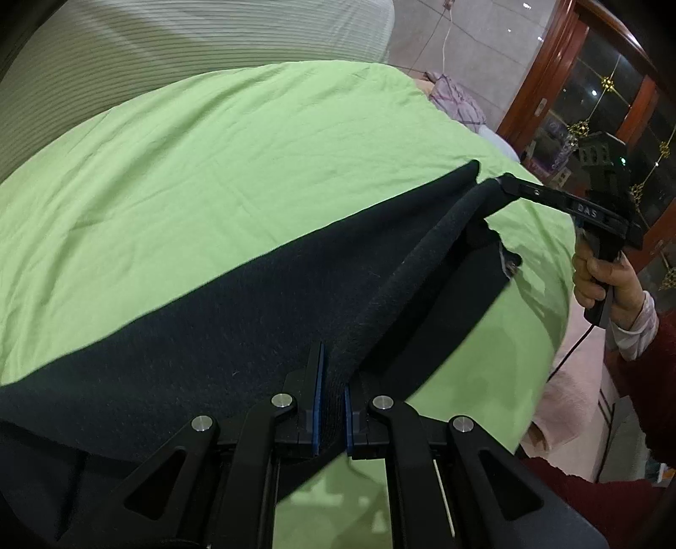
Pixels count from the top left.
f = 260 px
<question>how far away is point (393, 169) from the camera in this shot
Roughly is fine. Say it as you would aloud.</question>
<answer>thirty-two centimetres</answer>
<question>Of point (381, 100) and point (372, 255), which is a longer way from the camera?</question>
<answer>point (381, 100)</answer>
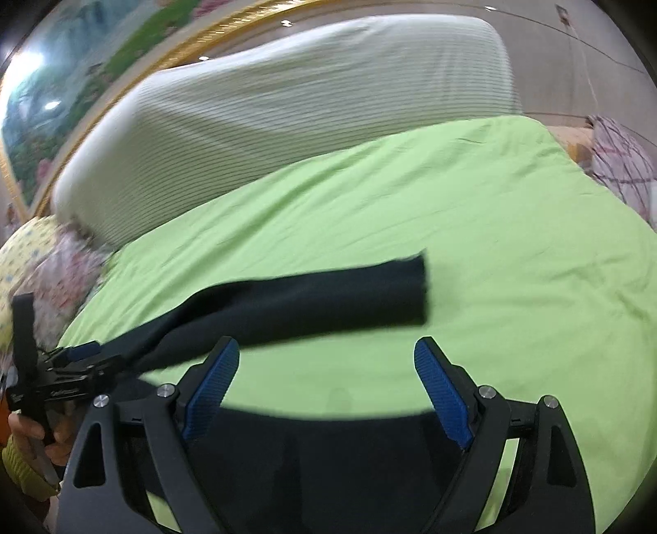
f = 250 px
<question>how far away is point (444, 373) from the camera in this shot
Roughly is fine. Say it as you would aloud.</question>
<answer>eight centimetres</answer>
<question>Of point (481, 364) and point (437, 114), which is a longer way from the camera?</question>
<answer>point (437, 114)</answer>
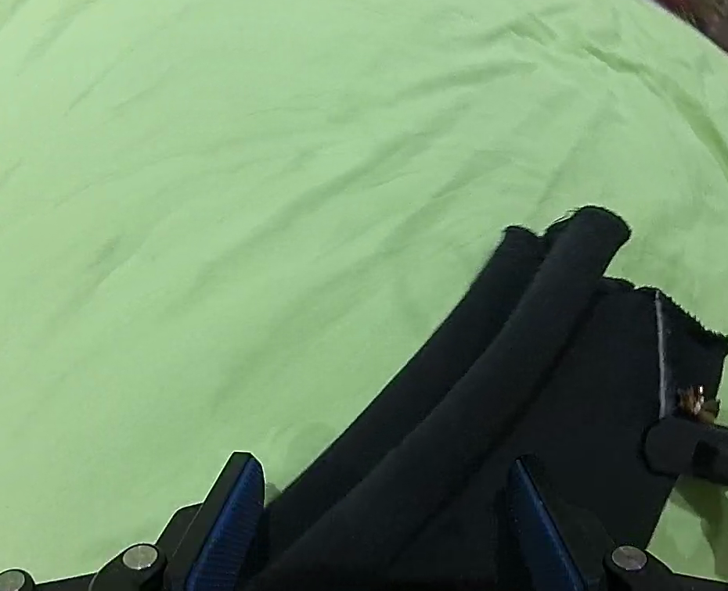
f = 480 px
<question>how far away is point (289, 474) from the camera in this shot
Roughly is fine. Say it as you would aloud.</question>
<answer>fourteen centimetres</answer>
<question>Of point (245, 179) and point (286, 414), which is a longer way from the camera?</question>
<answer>point (245, 179)</answer>
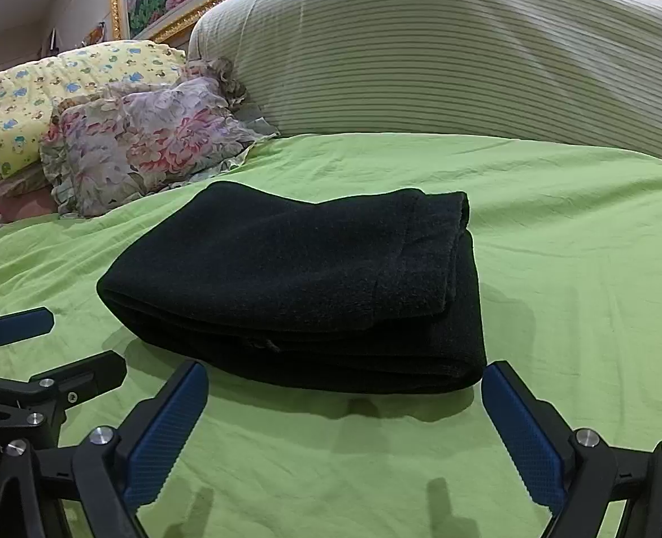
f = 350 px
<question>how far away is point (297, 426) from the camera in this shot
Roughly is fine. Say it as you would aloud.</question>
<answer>seventeen centimetres</answer>
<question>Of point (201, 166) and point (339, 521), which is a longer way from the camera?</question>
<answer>point (201, 166)</answer>
